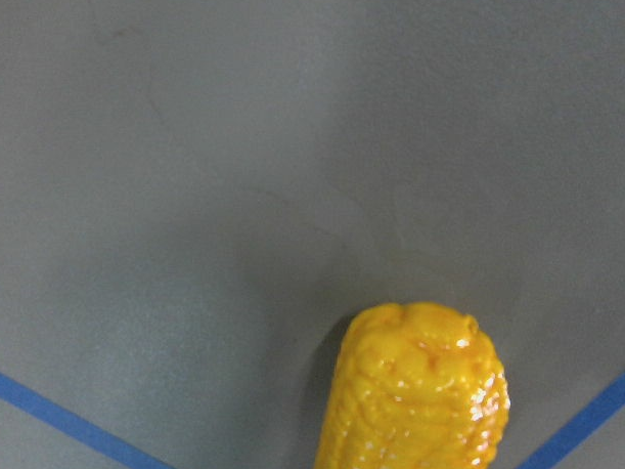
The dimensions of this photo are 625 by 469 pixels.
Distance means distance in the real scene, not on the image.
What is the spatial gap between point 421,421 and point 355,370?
0.020m

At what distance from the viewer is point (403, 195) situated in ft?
0.441

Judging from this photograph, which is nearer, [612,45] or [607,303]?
[612,45]

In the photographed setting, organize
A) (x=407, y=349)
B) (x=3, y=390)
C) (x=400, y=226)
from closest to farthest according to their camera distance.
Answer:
(x=407, y=349)
(x=400, y=226)
(x=3, y=390)

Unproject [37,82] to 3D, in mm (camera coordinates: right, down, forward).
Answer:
(-76, -42, 129)

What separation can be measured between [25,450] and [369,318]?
14.5 centimetres

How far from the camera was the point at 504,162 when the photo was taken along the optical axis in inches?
5.11

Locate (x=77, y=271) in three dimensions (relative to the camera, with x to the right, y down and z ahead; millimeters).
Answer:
(-74, 12, 149)

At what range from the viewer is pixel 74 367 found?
163mm

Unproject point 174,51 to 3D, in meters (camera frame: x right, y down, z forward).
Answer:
(-0.037, -0.048, 0.125)

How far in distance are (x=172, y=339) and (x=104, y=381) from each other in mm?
31

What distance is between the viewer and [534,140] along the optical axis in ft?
0.418

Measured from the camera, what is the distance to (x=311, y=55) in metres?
0.123

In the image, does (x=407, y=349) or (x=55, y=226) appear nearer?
(x=407, y=349)

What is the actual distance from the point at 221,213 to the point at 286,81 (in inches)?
1.67

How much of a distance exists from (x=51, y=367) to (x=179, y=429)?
49 mm

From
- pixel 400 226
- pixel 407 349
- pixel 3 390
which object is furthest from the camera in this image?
pixel 3 390

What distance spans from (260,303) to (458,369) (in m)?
0.064

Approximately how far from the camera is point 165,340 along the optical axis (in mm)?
157

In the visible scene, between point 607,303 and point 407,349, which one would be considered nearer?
point 407,349

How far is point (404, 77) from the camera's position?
124mm

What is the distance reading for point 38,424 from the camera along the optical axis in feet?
0.567

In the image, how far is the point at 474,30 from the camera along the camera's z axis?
0.119 metres
